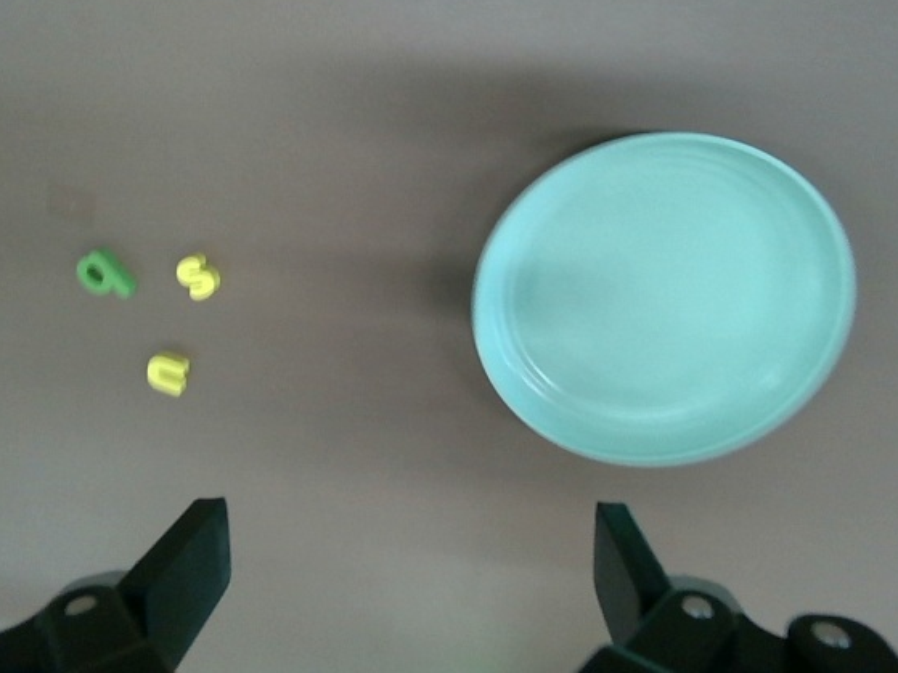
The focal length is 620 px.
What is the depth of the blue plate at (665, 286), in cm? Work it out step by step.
True size ≈ 19.8 cm
Edge pixels: (474, 299), (853, 299)
Size in pixels = 853 - 474 = 379 px
Depth = focal length · true size / size in pixels = 620 · 19.8 / 379 = 32.4 cm
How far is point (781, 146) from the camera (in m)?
0.316
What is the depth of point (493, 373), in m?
0.361
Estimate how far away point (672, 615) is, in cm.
10.3
